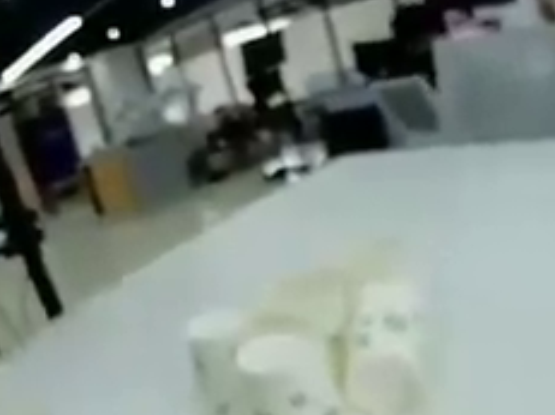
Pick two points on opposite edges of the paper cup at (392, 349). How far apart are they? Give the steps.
Actual size ≈ 5.3 cm
Edges: (344, 349), (421, 349)
Size in the image = 421 − 344 = 77 px
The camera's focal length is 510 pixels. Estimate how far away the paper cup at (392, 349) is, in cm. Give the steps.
Distance from the camera = focal length × actual size / size in the image = 510 × 5.3 / 77 = 35.1 cm
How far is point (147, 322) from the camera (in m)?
0.621
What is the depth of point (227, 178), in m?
5.682
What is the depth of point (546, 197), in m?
0.644
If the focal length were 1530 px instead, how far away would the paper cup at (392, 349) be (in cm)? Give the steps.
Distance from the camera = focal length × actual size / size in the image = 1530 × 5.3 / 77 = 105.3 cm
